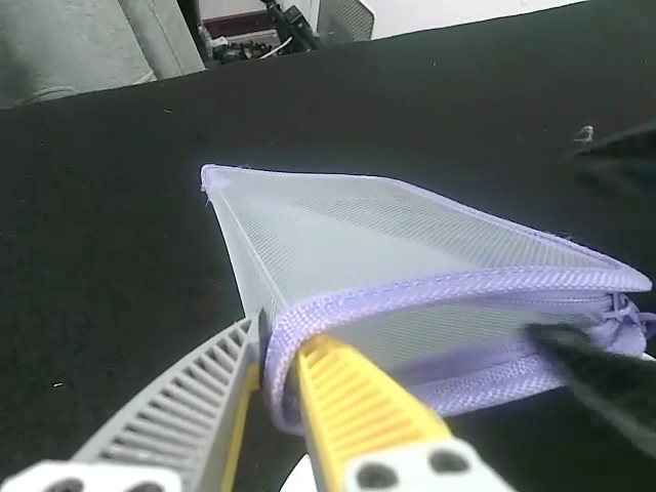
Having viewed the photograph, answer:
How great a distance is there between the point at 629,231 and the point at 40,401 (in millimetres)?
382

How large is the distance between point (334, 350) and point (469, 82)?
379 millimetres

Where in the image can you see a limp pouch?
(409, 247)

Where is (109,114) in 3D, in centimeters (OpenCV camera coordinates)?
(-16.5, -10.0, 37.2)

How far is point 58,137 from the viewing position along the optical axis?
354mm

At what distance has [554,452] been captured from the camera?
23.8 centimetres

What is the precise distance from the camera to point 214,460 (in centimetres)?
8.5

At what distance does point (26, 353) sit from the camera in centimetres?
25.2

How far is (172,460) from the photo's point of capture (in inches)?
3.06

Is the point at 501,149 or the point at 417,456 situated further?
the point at 501,149

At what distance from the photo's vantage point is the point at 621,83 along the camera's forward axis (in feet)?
1.420

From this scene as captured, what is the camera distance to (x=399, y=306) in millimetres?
117

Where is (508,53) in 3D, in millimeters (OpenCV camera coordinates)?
(186, -180, 453)

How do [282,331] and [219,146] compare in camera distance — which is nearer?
[282,331]

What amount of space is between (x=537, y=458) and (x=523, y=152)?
9.09 inches

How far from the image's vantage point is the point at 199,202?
0.324m

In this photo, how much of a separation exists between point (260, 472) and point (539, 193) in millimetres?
269
